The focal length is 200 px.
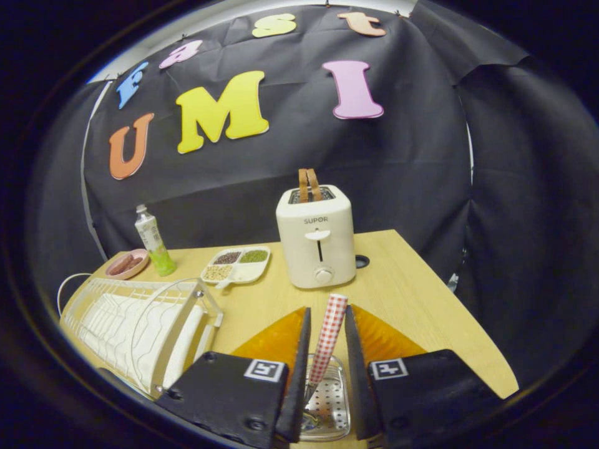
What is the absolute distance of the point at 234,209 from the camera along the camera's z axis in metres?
0.623

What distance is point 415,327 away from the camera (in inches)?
7.86

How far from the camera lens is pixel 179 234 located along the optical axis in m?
0.661

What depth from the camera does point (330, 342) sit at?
0.370ft

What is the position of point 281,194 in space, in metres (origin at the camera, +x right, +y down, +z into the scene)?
(-0.055, -0.102, 0.601)

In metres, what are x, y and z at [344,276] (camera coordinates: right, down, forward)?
(0.074, 0.101, 0.321)

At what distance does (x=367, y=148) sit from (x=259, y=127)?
1.110 feet

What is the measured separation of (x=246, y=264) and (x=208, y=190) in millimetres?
333

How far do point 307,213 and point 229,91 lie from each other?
0.603m

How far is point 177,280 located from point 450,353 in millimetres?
534

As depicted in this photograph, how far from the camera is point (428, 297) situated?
0.822ft

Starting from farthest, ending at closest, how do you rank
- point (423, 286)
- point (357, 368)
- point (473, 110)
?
point (473, 110) → point (423, 286) → point (357, 368)

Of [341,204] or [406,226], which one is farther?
[406,226]

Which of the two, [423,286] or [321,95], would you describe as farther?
[321,95]

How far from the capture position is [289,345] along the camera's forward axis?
0.089 metres

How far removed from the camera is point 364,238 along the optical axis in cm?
55.3

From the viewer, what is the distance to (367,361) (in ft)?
0.218
